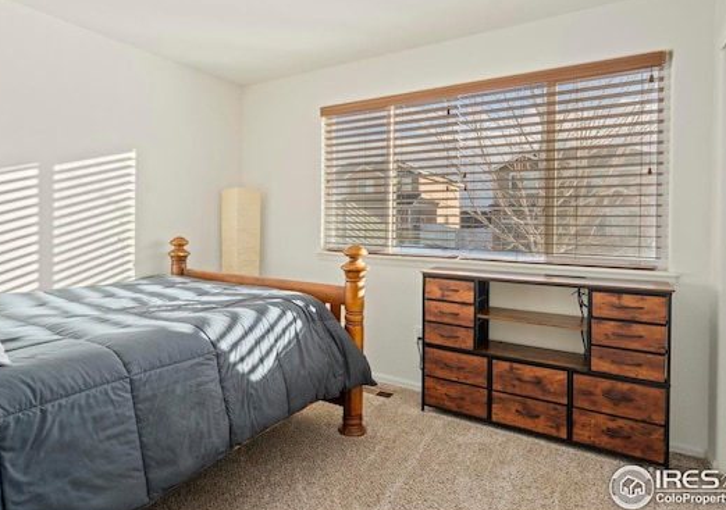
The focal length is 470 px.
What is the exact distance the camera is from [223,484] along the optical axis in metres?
2.02

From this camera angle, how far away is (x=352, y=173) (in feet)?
11.8

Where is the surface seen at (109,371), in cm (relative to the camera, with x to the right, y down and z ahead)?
(-76, 35, 138)

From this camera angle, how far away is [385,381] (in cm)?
346

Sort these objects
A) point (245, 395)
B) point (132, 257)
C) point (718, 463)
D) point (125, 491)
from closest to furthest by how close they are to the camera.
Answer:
point (125, 491), point (245, 395), point (718, 463), point (132, 257)

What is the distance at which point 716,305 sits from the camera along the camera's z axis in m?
2.39

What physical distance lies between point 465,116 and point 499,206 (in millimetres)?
647

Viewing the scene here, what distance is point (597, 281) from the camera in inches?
102

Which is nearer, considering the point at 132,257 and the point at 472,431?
the point at 472,431

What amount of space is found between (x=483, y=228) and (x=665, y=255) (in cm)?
98

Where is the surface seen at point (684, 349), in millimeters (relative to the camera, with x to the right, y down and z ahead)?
(1660, 486, 2552)

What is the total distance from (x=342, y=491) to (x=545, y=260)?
1.78 meters

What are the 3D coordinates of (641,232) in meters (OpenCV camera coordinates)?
(1.51, -0.12, 2.65)

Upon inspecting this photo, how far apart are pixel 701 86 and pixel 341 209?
2.29 metres

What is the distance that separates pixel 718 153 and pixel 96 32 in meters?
3.55

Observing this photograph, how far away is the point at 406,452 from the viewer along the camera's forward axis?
2377 mm

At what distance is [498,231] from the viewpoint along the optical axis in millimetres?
3043

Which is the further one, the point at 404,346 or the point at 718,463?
the point at 404,346

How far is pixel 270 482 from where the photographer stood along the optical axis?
2054 mm

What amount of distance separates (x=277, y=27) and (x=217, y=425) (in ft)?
7.64

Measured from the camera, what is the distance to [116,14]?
259 centimetres

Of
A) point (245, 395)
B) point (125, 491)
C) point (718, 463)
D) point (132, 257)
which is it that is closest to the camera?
point (125, 491)
